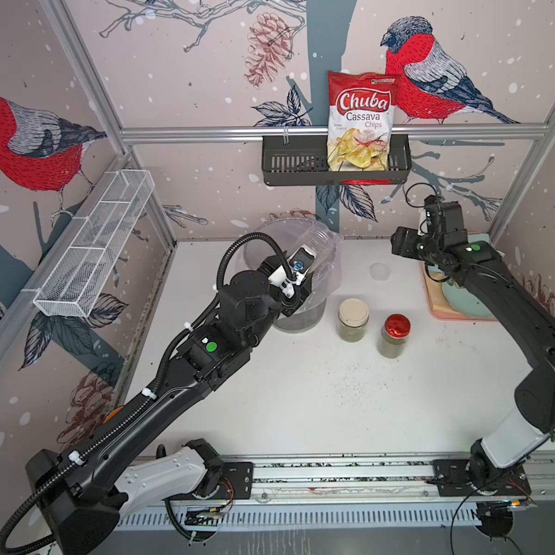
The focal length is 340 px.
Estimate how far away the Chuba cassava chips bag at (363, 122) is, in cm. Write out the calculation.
Edges: (363, 72), (363, 171)
Actual size: about 24.8 cm
Size in the image = 171 - 72 = 99 px
Depth = focal length * actual size / size in the image = 340 * 24.8 / 99 = 85.2 cm
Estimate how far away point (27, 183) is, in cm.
68.4
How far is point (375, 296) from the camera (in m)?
1.094
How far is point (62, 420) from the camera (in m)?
0.750
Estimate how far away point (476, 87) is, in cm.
90.0
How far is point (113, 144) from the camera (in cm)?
95.5
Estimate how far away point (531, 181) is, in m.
1.065
